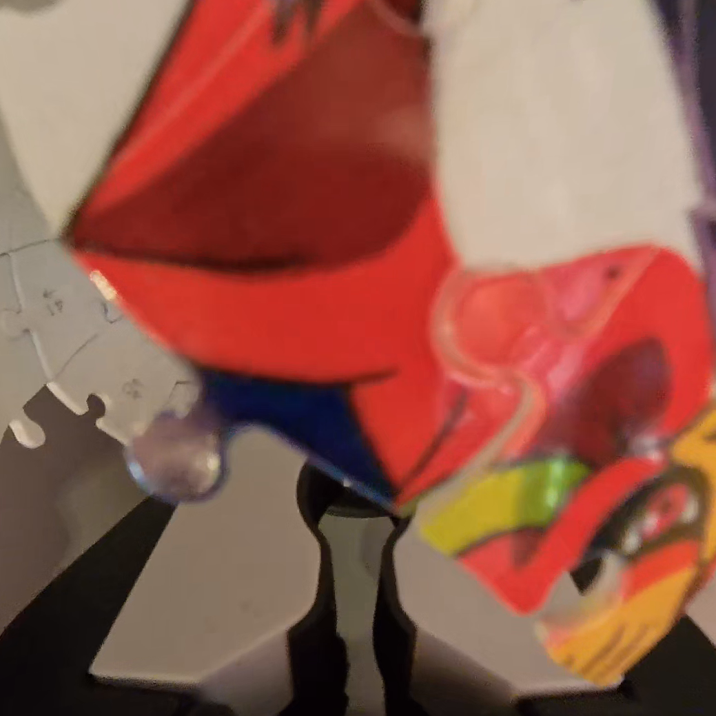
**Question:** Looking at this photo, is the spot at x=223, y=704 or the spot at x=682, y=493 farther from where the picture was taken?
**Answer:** The spot at x=223, y=704

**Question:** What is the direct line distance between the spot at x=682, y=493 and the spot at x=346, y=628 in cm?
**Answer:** 13.1cm

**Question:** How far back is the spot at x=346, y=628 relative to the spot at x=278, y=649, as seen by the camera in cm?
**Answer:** 8.1cm

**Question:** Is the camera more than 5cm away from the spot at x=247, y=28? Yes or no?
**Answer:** No

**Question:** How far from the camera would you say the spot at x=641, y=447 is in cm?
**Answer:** 3.2cm

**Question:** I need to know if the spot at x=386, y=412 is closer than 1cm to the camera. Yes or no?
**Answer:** No

